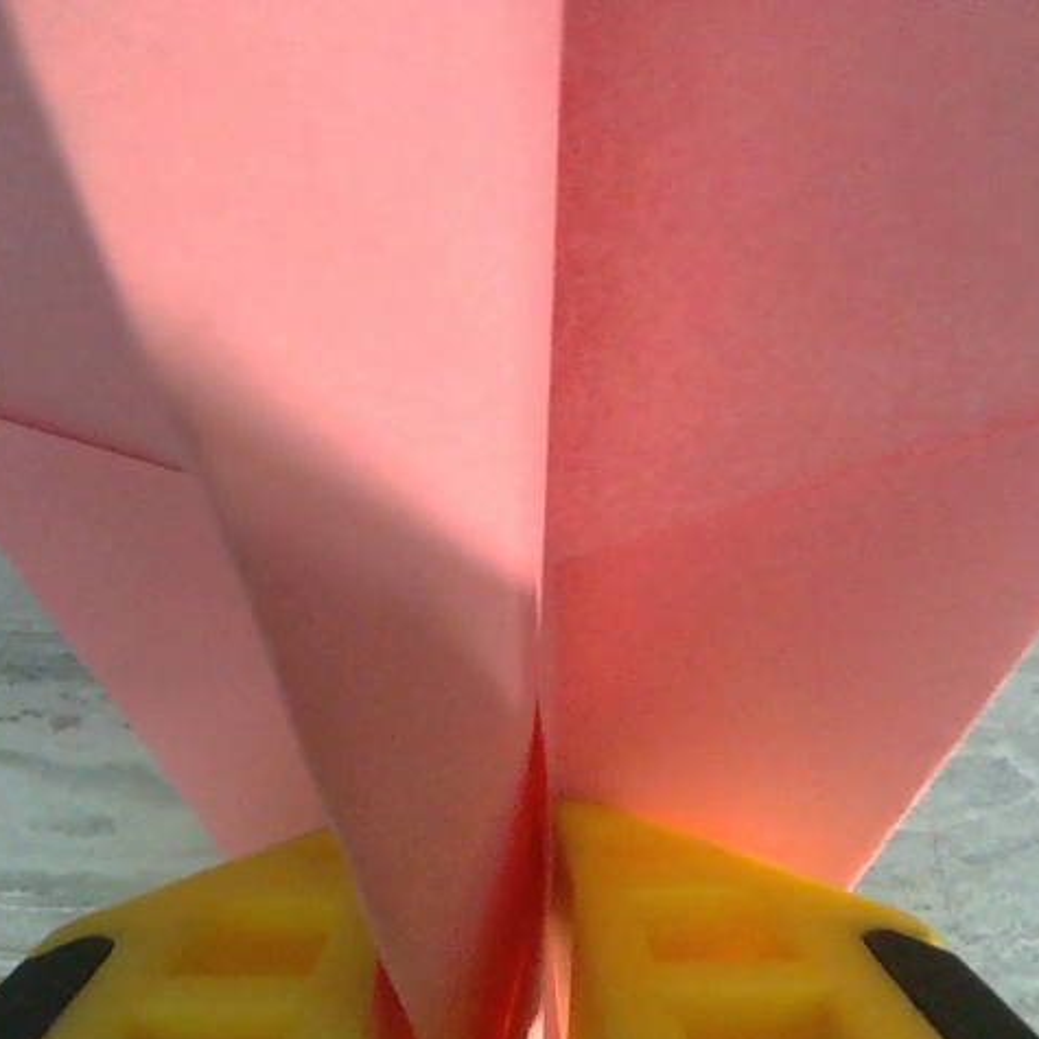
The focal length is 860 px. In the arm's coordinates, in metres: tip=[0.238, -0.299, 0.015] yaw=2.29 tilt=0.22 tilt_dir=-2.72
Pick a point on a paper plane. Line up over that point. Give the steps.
Paper plane: pixel (637, 397)
Spot straight below the gripper: (484, 849)
Offset right in the picture ≈ 0.014 m
Offset up in the picture ≈ 0.049 m
Picture right, in the arm's axes = (cos(yaw), sin(yaw)) = (cos(2.29), sin(2.29)) = (-0.659, 0.752)
Picture up, in the arm's axes = (-sin(yaw), cos(yaw)) = (-0.752, -0.659)
Move = offset right * picture right + offset up * picture up = 0.014 * (-0.659, 0.752) + 0.049 * (-0.752, -0.659) = (-0.046, -0.022) m
Goal = tip + move = (0.238, -0.299) + (-0.046, -0.022) = (0.192, -0.321) m
Distance to move = sqrt((-0.046)^2 + (-0.022)^2) = 0.051 m
Lined up before the move (within 0.02 m)? 0.051 >= 0.02, so no
